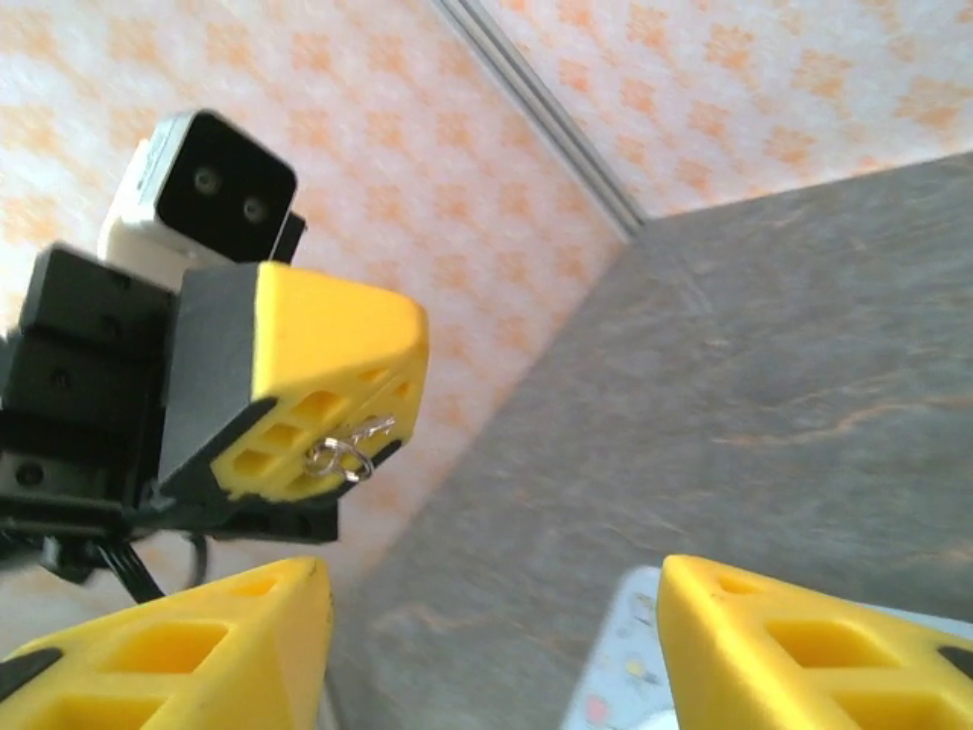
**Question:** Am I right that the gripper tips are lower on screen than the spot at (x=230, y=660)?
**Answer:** no

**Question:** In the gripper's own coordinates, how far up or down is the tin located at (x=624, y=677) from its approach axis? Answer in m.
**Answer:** down 0.198

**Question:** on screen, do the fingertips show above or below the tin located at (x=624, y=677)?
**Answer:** above

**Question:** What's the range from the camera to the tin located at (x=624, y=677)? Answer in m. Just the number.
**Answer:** 0.294

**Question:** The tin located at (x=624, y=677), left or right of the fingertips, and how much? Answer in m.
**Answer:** right 0.065

